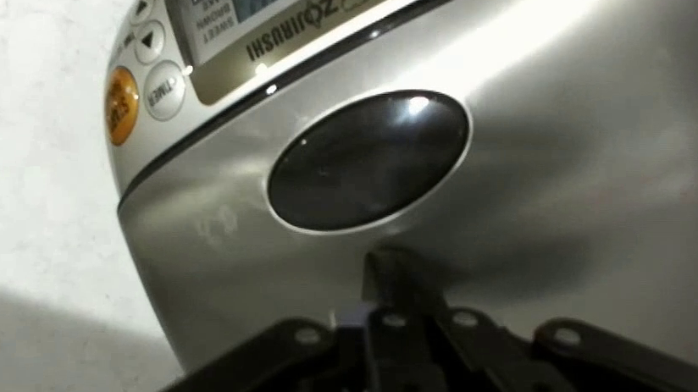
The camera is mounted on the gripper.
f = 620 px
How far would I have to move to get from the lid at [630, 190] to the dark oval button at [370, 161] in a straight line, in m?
0.067 m
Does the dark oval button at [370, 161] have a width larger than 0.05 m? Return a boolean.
false
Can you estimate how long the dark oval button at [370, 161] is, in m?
0.061 m
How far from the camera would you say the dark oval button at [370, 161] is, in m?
0.175 m
